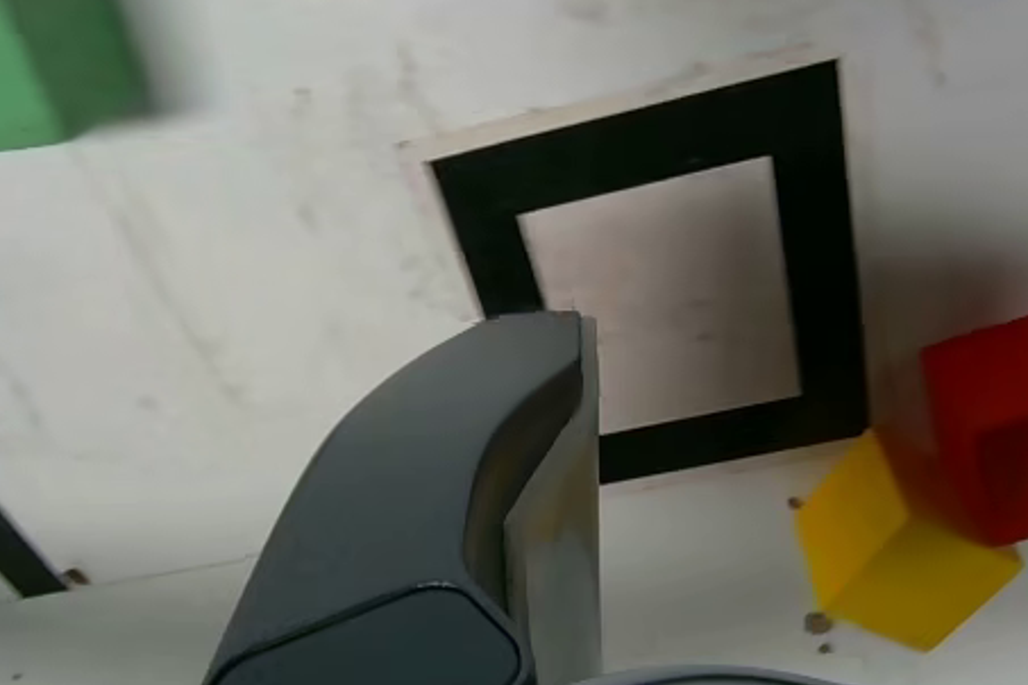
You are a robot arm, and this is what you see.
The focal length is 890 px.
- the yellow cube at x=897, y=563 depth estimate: 9.1 inches
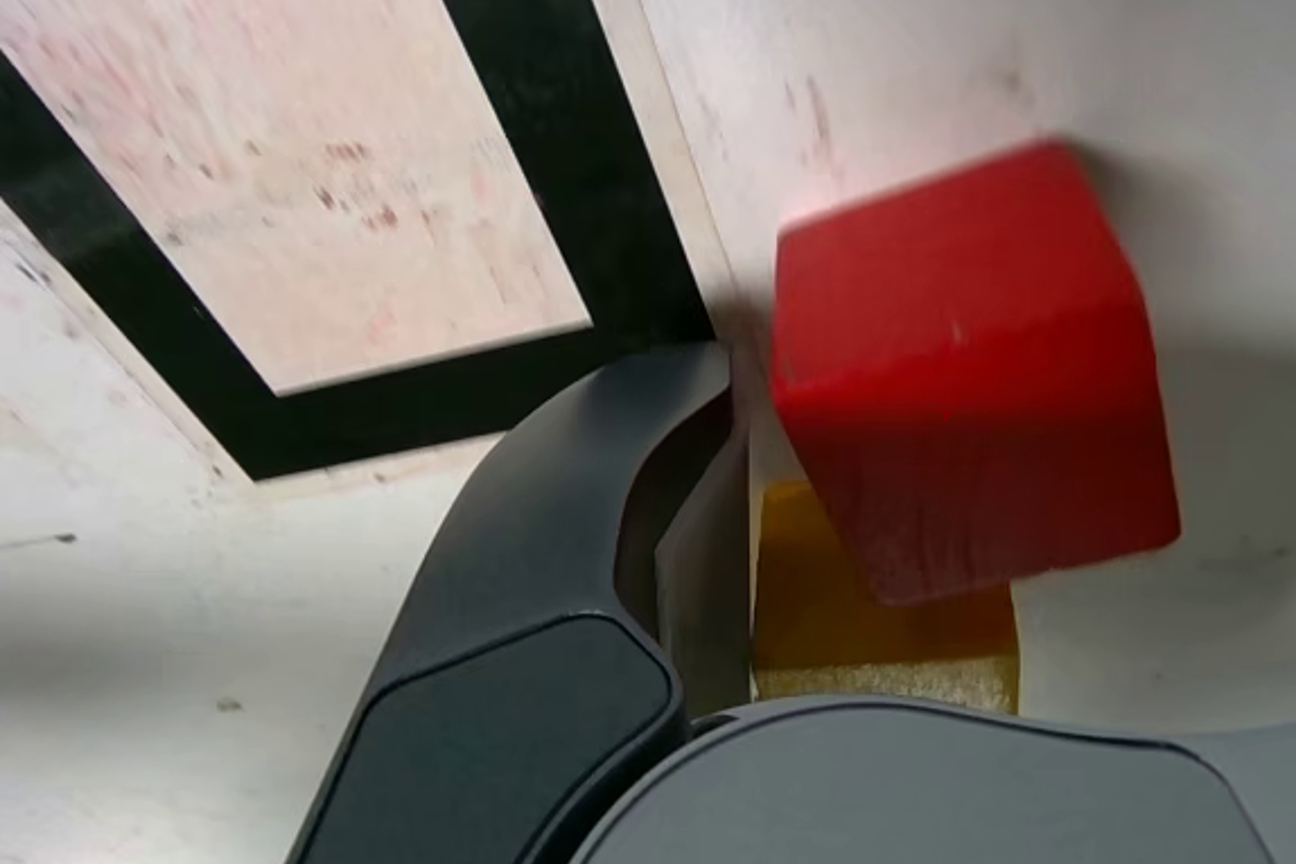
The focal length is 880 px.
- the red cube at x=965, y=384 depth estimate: 3.9 inches
